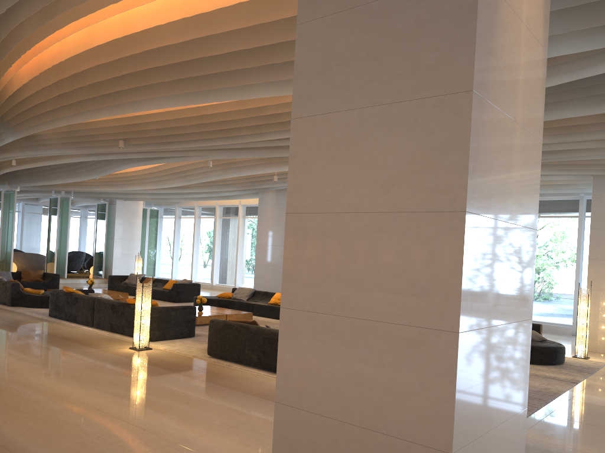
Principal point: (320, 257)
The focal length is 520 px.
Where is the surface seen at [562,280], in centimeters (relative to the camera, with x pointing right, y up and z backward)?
(621, -61, -1347)

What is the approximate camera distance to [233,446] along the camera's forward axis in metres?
4.30

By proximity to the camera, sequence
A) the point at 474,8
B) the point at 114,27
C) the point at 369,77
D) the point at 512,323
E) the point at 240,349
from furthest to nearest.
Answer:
the point at 240,349, the point at 114,27, the point at 512,323, the point at 369,77, the point at 474,8

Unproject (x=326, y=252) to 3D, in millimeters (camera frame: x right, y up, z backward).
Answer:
(36, 24, -3242)

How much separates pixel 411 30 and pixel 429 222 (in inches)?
43.0

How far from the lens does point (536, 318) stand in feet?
45.4

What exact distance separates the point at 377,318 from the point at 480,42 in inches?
62.3

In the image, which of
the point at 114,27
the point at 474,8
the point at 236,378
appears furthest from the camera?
the point at 236,378

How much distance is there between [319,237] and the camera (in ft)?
10.8

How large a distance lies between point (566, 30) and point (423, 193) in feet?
8.59

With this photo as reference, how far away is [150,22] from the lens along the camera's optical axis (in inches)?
217

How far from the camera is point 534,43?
344 cm

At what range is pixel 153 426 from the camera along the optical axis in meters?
4.67

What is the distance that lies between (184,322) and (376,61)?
7143 mm

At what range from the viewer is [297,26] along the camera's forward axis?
3.46 metres

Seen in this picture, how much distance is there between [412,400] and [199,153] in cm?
871

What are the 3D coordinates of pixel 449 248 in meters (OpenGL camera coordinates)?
(0.68, 0.05, -2.74)

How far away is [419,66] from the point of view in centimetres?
289

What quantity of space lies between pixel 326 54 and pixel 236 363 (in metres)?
5.20

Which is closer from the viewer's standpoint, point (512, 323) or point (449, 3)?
point (449, 3)

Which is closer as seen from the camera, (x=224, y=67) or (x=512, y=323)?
(x=512, y=323)

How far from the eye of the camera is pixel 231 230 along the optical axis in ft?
69.8

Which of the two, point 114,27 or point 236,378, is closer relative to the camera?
point 114,27
